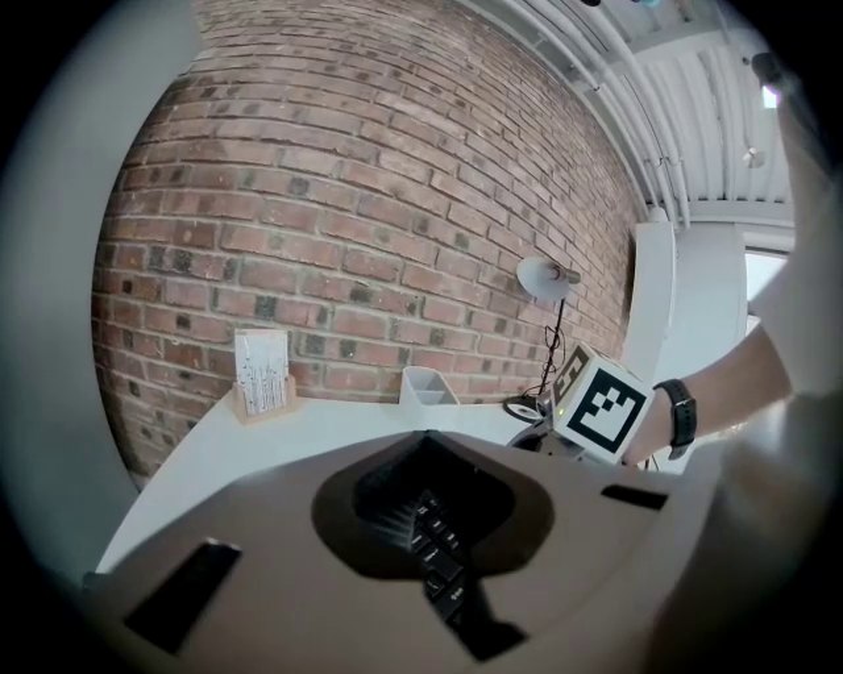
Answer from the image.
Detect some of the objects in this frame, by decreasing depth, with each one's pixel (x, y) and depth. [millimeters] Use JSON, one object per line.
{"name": "desk lamp", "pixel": [544, 279], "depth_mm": 488}
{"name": "white desk organizer", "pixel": [422, 388], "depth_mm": 456}
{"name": "white paper card", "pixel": [261, 354], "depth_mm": 265}

